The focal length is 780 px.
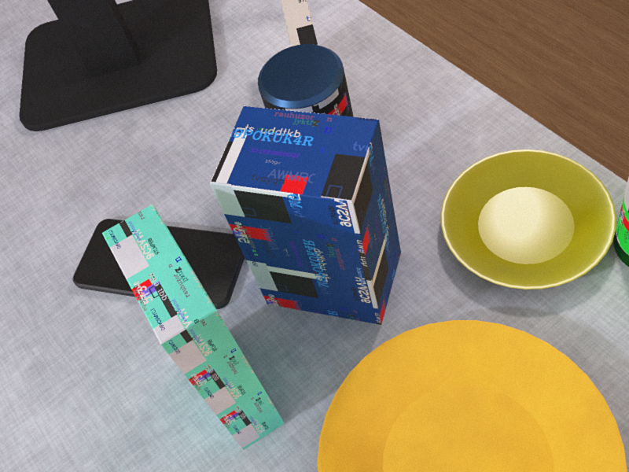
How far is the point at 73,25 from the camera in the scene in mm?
795

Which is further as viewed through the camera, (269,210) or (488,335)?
(488,335)

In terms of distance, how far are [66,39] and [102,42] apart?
0.338ft

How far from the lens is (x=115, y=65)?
33.29 inches

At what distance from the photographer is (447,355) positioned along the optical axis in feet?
1.96

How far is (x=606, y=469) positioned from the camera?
1.725 feet

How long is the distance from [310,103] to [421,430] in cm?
27.2

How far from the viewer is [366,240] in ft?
1.79

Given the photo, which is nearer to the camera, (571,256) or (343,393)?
(343,393)

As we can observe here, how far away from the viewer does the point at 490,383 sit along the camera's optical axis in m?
0.59

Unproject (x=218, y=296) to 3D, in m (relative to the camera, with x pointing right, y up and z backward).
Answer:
(-0.083, -0.052, -0.670)

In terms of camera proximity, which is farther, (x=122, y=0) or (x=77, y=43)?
(x=122, y=0)

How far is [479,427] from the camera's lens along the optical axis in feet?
1.87

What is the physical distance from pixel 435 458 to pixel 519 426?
65mm

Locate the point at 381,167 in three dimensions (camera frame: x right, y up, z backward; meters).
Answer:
(0.048, 0.049, -0.557)

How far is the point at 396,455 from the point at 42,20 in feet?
2.23

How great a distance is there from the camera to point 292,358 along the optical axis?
0.63 metres

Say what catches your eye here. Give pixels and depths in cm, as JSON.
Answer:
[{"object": "box", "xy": [311, 210], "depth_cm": 51.7}, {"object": "plate", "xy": [528, 219], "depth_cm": 66.1}]
